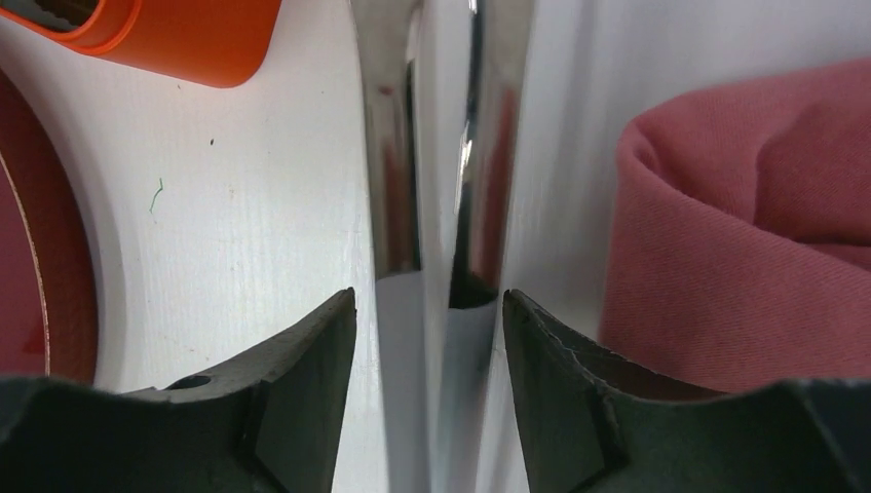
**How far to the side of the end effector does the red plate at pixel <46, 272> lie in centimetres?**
left 16.6

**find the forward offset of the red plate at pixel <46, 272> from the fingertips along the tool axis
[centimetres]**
3.1

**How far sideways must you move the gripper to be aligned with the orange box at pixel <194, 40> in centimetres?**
left 7.5

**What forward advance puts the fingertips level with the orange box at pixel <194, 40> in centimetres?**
5.9

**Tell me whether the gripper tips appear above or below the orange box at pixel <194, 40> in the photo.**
below

